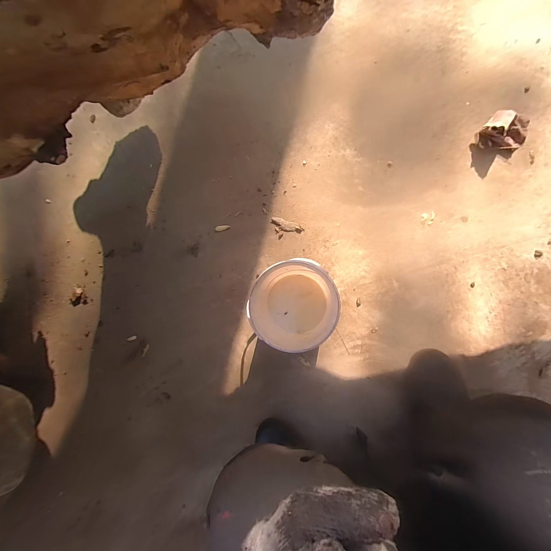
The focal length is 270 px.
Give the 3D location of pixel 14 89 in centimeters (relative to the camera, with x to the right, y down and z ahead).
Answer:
(-19.9, -14.2, 20.3)

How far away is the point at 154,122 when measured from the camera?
0.68 meters

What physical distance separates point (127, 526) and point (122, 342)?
410mm

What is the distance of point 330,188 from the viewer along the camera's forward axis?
24.29 inches

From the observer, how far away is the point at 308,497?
0.528ft

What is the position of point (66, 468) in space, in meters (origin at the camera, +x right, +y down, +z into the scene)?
(-0.482, 0.445, 0.614)

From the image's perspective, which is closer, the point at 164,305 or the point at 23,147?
the point at 23,147

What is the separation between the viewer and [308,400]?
1.926ft

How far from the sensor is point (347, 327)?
23.10 inches

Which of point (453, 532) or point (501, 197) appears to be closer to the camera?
point (453, 532)

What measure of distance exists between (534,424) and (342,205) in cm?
49.4

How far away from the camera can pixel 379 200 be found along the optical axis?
60.3 cm

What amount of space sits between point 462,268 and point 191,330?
0.62m

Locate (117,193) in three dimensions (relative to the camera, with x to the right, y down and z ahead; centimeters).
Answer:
(-39.4, -20.4, 66.6)

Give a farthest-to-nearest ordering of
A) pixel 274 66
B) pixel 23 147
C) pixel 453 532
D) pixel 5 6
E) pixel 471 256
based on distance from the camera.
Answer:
pixel 274 66 > pixel 471 256 > pixel 23 147 > pixel 453 532 > pixel 5 6

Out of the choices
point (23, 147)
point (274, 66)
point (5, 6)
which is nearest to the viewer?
point (5, 6)

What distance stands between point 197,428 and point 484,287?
27.51 inches

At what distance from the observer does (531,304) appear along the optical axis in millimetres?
550

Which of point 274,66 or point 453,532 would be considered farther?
point 274,66

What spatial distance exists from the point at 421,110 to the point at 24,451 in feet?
3.45

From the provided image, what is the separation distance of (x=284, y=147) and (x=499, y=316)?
0.59 metres

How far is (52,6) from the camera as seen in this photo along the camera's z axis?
16.4cm

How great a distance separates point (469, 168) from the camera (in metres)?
0.59
